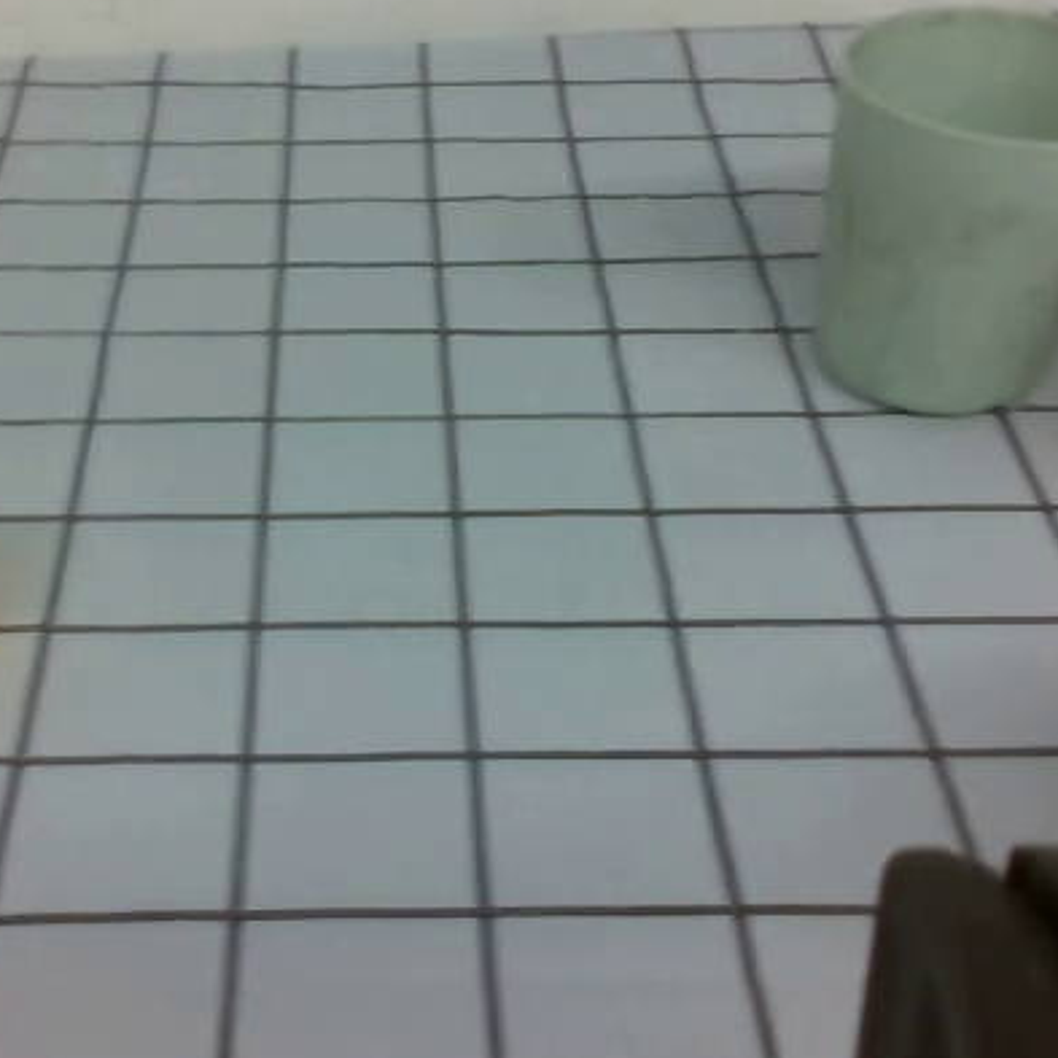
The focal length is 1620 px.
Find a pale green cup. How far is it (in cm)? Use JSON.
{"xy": [978, 208], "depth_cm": 35.7}
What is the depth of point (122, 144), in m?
0.51
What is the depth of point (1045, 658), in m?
0.34
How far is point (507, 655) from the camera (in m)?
0.34
